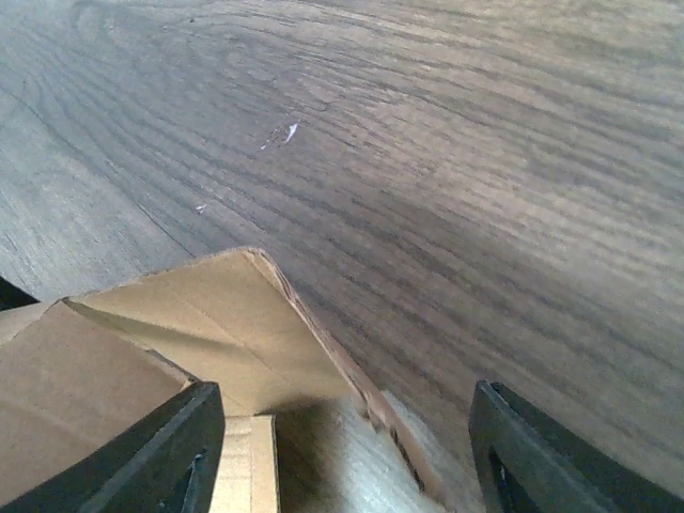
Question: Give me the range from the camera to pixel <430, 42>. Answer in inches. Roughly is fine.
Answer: 8

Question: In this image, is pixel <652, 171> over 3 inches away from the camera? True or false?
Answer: True.

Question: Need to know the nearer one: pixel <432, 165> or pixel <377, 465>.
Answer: pixel <377, 465>

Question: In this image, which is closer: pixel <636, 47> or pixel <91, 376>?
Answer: pixel <91, 376>

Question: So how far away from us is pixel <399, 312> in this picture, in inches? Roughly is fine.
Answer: 7

